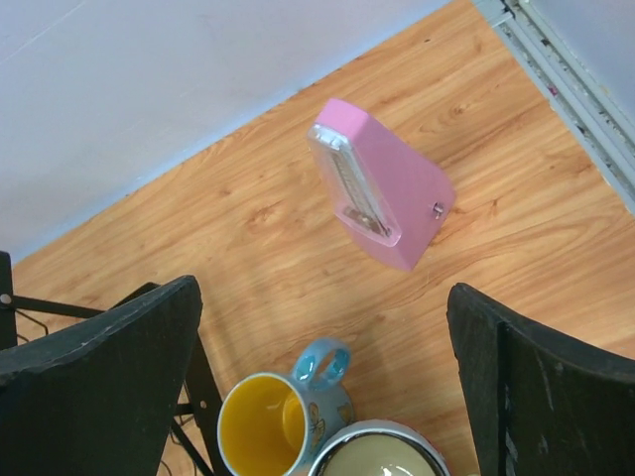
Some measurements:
Q: Estimate how far from the lens the spot at pixel (99, 37) is. Tell me briefly.
A: Looks like 46.0 centimetres.
Q: Camera-wise, the spot at pixel (248, 381) or the spot at pixel (274, 244), which is closer? Tell me briefly.
A: Looks like the spot at pixel (248, 381).
Q: Depth estimate for the spot at pixel (272, 230), please. Answer in a sentence.
A: I'd say 54.2 centimetres.
Q: depth from camera for the spot at pixel (605, 172)
Tell me briefly.
A: Approximately 40.5 centimetres.
